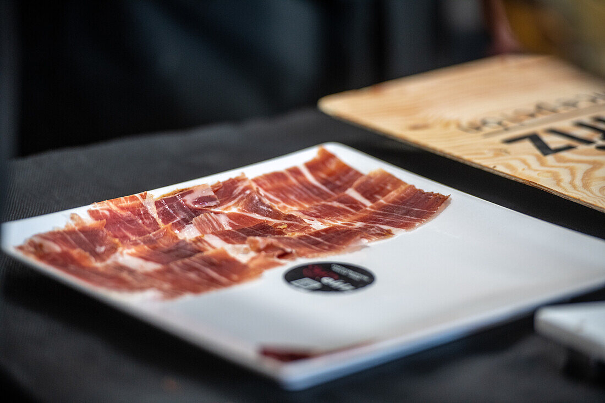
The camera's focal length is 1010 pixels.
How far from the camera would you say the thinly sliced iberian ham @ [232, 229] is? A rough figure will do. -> 50 cm
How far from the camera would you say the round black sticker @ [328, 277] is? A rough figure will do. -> 44 cm
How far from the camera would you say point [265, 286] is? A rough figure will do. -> 43 cm
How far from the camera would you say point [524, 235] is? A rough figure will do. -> 47 cm
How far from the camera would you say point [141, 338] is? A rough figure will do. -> 41 cm
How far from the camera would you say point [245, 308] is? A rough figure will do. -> 41 cm
